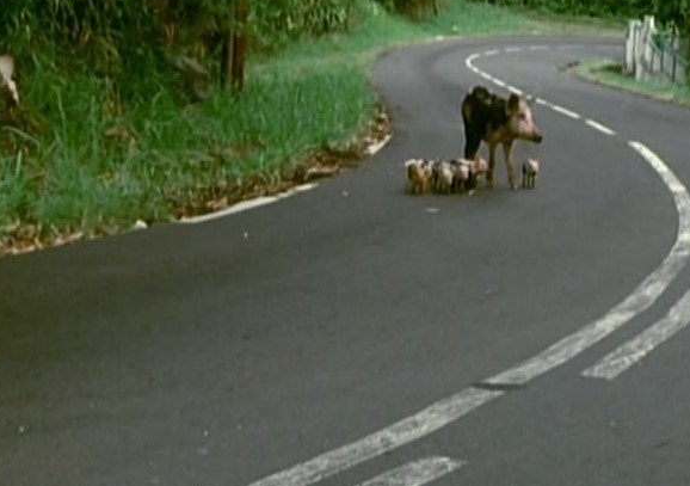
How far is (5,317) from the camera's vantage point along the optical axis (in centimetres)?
680

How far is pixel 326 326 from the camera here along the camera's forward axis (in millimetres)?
6684

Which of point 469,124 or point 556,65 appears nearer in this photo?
point 469,124

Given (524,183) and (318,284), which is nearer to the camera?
(318,284)

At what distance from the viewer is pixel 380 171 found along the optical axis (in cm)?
1276

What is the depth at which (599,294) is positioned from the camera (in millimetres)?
7478

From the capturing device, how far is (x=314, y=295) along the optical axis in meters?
7.36

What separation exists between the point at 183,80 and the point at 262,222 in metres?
5.66

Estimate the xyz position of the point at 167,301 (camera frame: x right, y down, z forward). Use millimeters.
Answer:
(-866, 286, 7175)

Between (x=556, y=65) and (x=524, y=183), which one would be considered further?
(x=556, y=65)

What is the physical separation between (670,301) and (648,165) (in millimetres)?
6627

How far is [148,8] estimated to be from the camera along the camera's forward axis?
570 inches

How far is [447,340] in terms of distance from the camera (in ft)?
21.2

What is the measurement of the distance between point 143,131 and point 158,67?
90.3 inches

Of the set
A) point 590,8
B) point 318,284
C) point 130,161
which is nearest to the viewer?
point 318,284

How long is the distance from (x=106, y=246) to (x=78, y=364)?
110 inches

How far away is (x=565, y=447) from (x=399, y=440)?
57cm

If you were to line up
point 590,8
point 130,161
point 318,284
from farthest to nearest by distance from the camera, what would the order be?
1. point 590,8
2. point 130,161
3. point 318,284

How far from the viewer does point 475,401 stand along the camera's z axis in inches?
217

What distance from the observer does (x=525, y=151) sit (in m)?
14.5

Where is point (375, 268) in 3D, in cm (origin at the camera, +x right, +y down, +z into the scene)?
(17, 14, 813)

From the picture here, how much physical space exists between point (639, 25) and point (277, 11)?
322 inches

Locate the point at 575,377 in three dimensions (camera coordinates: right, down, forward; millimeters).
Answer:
(928, 542, 5872)
